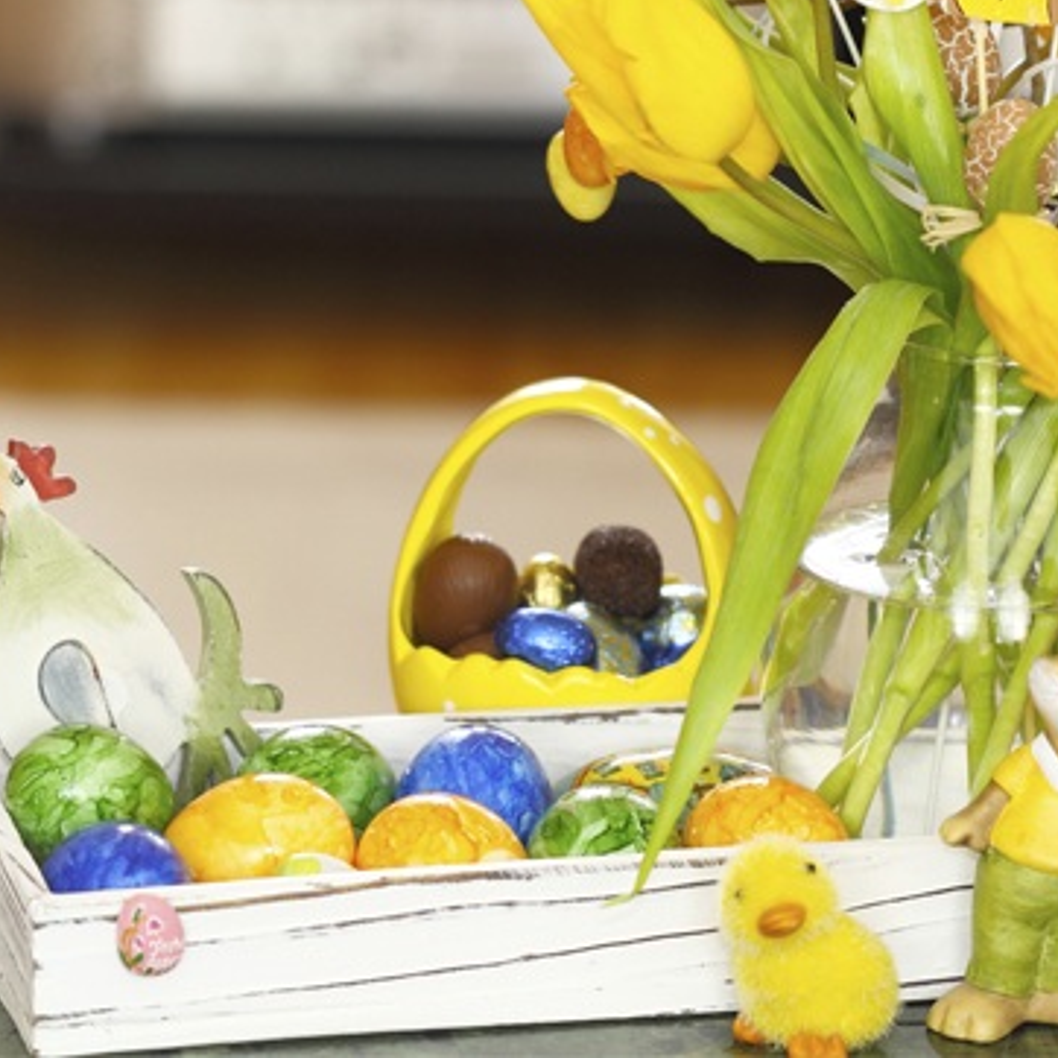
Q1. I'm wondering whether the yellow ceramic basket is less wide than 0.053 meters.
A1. No

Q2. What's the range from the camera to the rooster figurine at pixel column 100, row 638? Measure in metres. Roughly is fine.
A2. 1.6 meters

